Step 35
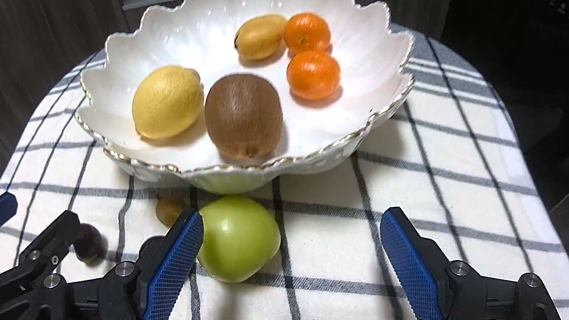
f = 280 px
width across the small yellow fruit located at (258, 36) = 46 millimetres.
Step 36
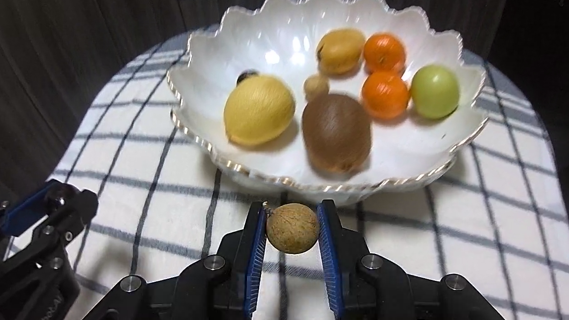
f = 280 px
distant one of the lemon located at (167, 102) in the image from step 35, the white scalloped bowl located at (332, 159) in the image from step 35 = The lemon.
